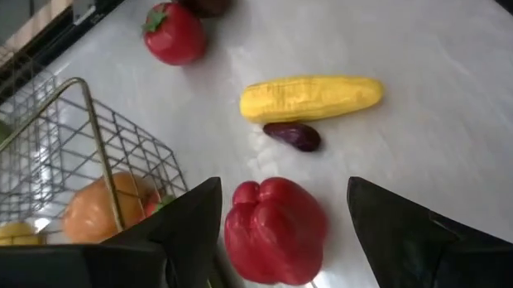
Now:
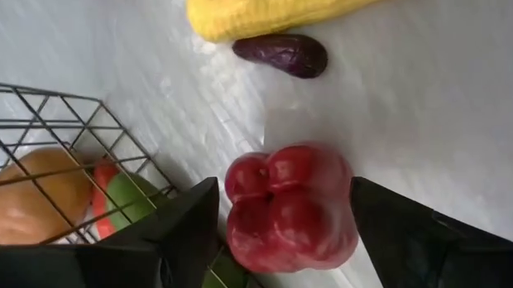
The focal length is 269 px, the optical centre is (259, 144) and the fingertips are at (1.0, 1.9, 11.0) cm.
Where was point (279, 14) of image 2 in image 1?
[290, 109]
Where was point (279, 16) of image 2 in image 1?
[290, 110]
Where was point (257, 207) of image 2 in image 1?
[247, 209]
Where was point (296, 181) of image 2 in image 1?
[274, 194]
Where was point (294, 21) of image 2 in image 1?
[300, 115]
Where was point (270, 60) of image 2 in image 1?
[283, 136]
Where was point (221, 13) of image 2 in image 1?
[257, 105]
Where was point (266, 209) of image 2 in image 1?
[252, 211]
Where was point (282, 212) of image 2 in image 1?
[262, 213]
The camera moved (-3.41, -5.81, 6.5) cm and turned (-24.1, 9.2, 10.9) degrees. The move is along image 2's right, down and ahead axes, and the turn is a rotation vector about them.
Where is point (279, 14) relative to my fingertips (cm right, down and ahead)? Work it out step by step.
In image 1: (290, 109)
Lens distortion: small
With the camera's turn undone = (290, 109) rotated by (24.1, -9.2, -10.9) degrees = (227, -22)
Shift in x = 227 - 279 = -52 px
Pixels from centre = 227 - 259 = -32 px
Depth = (focal length * move right - pixels from centre * move ahead) / shift = (269 * (-3.41) - (-32) * 6.5) / (-52) = (-917.29 - (-208)) / (-52) = -709.29 / (-52) = 13.6 cm
Right of the camera = (x - centre x) * depth / focal length = (279 - 259) * 13.6 / 269 = 1.0 cm
Down from the camera = (y - centre y) * depth / focal length = (14 - 144) * 13.6 / 269 = -6.6 cm
Offset = (right, down, depth) - fingertips = (1.0, -6.6, 13.6) - (1.0, 1.9, 11.0) = (0.0, -8.5, 2.6) cm
Between the fingers? no
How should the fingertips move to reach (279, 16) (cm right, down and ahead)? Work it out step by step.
In image 1: (290, 110)
Lens distortion: small
With the camera's turn undone = (290, 110) rotated by (24.1, -9.2, -10.9) degrees = (228, -21)
Shift in x = 228 - 279 = -51 px
Pixels from centre = 228 - 259 = -31 px
Depth = (focal length * move right - pixels from centre * move ahead) / shift = (269 * (-3.41) - (-31) * 6.5) / (-51) = (-917.29 - (-201.5)) / (-51) = -715.79 / (-51) = 14.0 cm
Right of the camera = (x - centre x) * depth / focal length = (279 - 259) * 14.0 / 269 = 1.0 cm
Down from the camera = (y - centre y) * depth / focal length = (16 - 144) * 14.0 / 269 = -6.7 cm
Offset = (right, down, depth) - fingertips = (1.0, -6.7, 14.0) - (1.0, 1.9, 11.0) = (0.0, -8.6, 3.0) cm
Between the fingers? no
